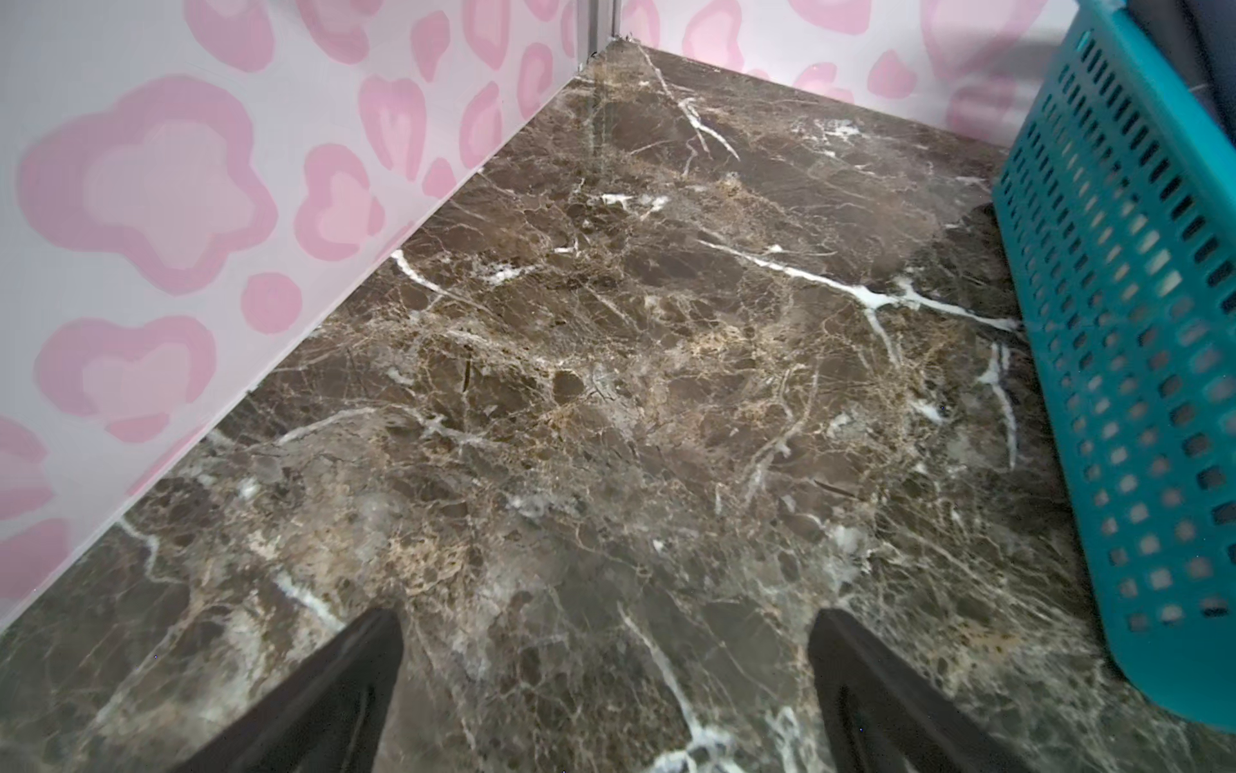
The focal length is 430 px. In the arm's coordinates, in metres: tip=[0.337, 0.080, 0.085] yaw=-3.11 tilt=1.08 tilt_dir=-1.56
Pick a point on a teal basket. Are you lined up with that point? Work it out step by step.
Teal basket: at (1117, 178)
Where the gripper would land if lowered vertically: (598, 659)
Offset right in the image ≈ 0.210 m
Offset up in the image ≈ 0.153 m
Image right, in the arm's axes = (cos(yaw), sin(yaw)) = (cos(-3.11), sin(-3.11)) = (-1.000, -0.032)
Image up, in the arm's axes = (-sin(yaw), cos(yaw)) = (0.032, -1.000)
Move = offset right × image right + offset up × image up = 0.210 × (-1.000, -0.032) + 0.153 × (0.032, -1.000) = (-0.205, -0.160) m
Goal = tip + move = (0.337, 0.080) + (-0.205, -0.160) = (0.132, -0.080) m
Distance to move = √((-0.205)² + (-0.160)²) = 0.260 m
Lined up (within 0.02 m)? 0.260 ≥ 0.02, so no
